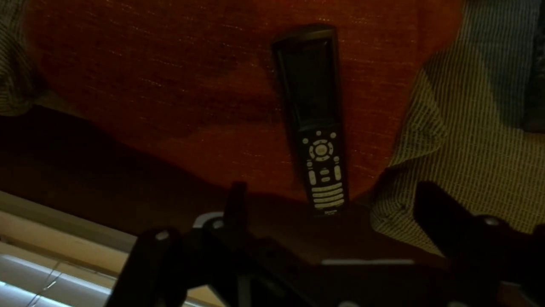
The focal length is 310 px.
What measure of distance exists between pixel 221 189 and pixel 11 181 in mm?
405

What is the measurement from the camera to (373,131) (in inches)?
13.24

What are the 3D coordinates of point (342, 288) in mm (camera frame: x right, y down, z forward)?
(16, 32, 75)

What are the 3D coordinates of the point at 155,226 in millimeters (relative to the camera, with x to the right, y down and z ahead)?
(-221, 131, 580)

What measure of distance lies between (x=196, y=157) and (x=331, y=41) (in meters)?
0.23

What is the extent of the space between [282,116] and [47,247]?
0.54m

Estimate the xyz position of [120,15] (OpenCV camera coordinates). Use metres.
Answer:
(-0.167, -0.153, 0.340)

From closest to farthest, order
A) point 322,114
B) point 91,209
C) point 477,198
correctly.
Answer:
point 322,114
point 477,198
point 91,209

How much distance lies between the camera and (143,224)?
1.887 ft

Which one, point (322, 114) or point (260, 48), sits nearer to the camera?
point (322, 114)

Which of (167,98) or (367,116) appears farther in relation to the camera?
(167,98)

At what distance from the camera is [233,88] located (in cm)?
34.4

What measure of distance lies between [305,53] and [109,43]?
0.22 m

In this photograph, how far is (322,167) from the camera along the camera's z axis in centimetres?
34.3

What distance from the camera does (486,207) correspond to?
0.39m

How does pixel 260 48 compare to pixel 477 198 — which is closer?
pixel 260 48

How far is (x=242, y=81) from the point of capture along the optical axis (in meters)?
0.34

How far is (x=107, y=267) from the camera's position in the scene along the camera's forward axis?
1.915ft

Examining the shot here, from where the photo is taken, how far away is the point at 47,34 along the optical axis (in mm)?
359

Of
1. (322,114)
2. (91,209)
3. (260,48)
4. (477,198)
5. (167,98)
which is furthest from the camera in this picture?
(91,209)

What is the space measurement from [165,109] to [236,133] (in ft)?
0.29

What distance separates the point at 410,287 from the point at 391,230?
349 mm

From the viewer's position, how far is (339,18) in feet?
1.11
